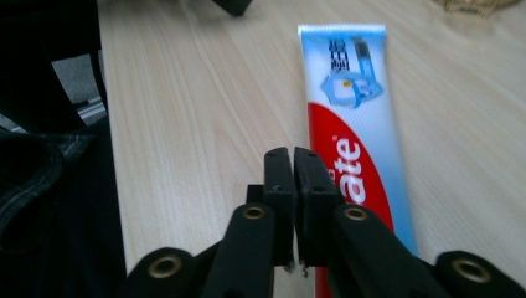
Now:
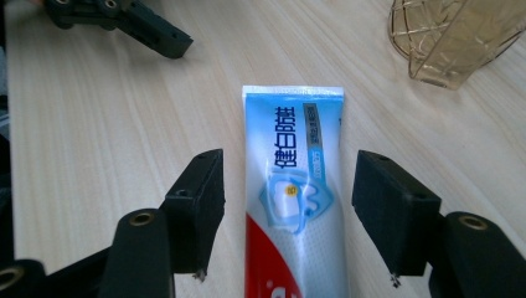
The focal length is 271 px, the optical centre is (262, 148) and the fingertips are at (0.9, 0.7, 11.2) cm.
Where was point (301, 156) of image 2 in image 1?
[353, 64]
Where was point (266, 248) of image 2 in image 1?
[328, 118]
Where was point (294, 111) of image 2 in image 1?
[343, 39]
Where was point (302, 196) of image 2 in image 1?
[356, 86]
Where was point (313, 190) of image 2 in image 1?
[365, 83]
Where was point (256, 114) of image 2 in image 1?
[311, 43]
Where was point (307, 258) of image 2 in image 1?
[364, 122]
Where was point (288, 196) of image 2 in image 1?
[344, 87]
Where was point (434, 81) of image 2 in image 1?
[468, 8]
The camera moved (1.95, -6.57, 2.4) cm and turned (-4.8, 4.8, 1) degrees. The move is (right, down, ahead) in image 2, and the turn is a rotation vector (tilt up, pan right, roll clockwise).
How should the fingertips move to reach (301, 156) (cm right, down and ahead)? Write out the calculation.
In image 1: (353, 64)
Lens distortion: small
Corrected for the turn = (353, 64) rotated by (4.8, -4.8, -1) degrees = (329, 39)
Parallax in y = 39 - 156 = -117 px
Pixels from centre = 39 - 148 = -109 px
Depth = (focal length × move down - pixels from centre × move ahead) / parallax = (271 × (-6.57) - (-109) × 2.4) / (-117) = (-1780.47 - (-261.6)) / (-117) = -1518.87 / (-117) = 13.0 cm
Right of the camera = (x - centre x) × depth / focal length = (301 - 262) × 13.0 / 271 = 1.9 cm
Down from the camera = (y - centre y) × depth / focal length = (156 - 148) × 13.0 / 271 = 0.4 cm
From the fingertips = (right, down, depth) - fingertips = (1.9, 0.4, 13.0) - (0.9, 0.7, 11.2) = (1.0, -0.3, 1.8) cm
Would the fingertips close on that exact spot? no
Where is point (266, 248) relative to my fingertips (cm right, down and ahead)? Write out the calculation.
In image 1: (328, 118)
Lens distortion: small
Corrected for the turn = (328, 118) rotated by (4.8, -4.8, -1) degrees = (304, 94)
Parallax in y = 94 - 248 = -154 px
Pixels from centre = 94 - 148 = -54 px
Depth = (focal length × move down - pixels from centre × move ahead) / parallax = (271 × (-6.57) - (-54) × 2.4) / (-154) = (-1780.47 - (-129.6)) / (-154) = -1650.87 / (-154) = 10.7 cm
Right of the camera = (x - centre x) × depth / focal length = (266 - 262) × 10.7 / 271 = 0.2 cm
Down from the camera = (y - centre y) × depth / focal length = (248 - 148) × 10.7 / 271 = 3.9 cm
From the fingertips = (right, down, depth) - fingertips = (0.2, 3.9, 10.7) - (0.9, 0.7, 11.2) = (-0.7, 3.2, -0.5) cm
Would the fingertips close on that exact spot? no
